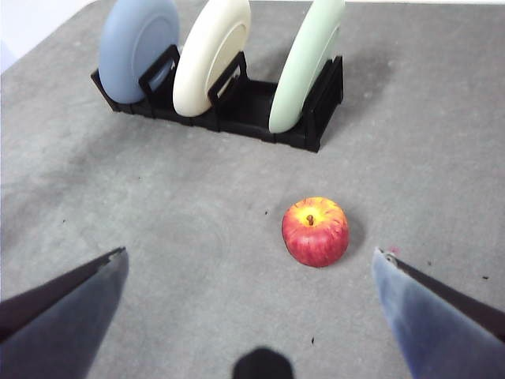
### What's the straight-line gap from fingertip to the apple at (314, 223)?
24.5cm

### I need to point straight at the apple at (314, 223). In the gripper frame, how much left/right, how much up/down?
5.9cm right; 9.6cm down

